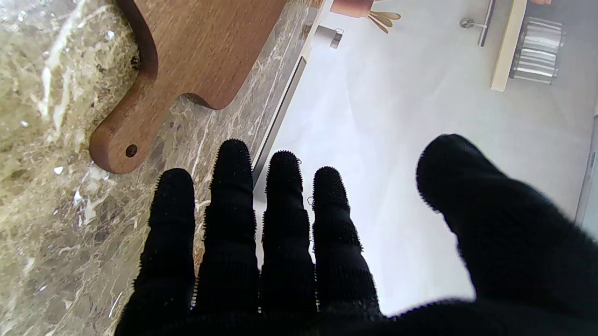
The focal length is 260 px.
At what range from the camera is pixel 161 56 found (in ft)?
0.59

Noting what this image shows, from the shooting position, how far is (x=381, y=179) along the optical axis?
58.0cm

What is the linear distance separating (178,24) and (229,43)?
0.08 metres

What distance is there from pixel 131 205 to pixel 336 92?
532mm

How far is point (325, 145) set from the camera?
2.021 feet

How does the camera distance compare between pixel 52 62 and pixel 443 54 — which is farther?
pixel 443 54

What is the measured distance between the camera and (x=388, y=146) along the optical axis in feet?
1.94

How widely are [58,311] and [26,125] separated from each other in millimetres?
147

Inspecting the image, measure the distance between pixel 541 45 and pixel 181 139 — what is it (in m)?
0.76

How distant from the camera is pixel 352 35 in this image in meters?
0.66

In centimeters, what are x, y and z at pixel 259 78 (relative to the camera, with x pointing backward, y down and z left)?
(-40.0, -13.9, 4.8)

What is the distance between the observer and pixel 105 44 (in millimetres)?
152

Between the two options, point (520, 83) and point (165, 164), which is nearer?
point (165, 164)

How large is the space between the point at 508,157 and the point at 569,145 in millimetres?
110

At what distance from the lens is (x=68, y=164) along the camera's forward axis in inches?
6.22

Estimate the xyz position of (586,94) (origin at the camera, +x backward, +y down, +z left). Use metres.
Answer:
(-0.508, -0.148, -0.604)

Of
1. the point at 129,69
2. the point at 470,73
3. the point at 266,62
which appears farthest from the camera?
the point at 470,73

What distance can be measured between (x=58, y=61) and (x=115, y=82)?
3.6cm

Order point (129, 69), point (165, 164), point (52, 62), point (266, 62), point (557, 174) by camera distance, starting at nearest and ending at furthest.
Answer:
point (52, 62), point (129, 69), point (165, 164), point (266, 62), point (557, 174)

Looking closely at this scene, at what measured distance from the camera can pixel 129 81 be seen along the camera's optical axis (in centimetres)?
17.8

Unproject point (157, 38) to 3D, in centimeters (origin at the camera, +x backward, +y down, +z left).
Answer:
(-16.8, -8.5, 8.8)

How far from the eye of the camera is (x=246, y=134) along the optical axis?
44.0 cm

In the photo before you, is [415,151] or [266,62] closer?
[266,62]
